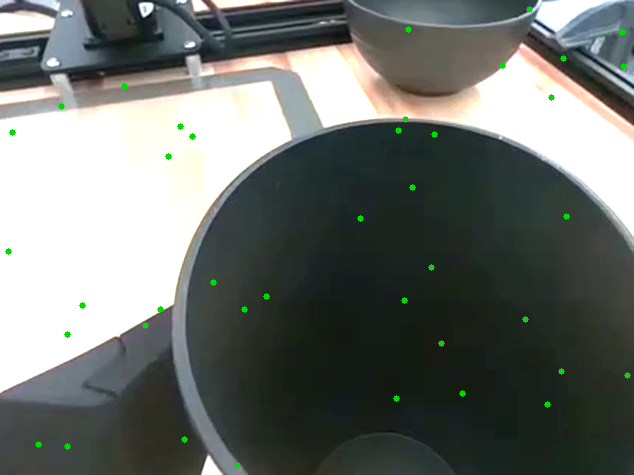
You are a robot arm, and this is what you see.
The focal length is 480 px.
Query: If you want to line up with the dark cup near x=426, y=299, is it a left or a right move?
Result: right
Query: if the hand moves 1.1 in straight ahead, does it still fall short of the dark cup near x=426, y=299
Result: no
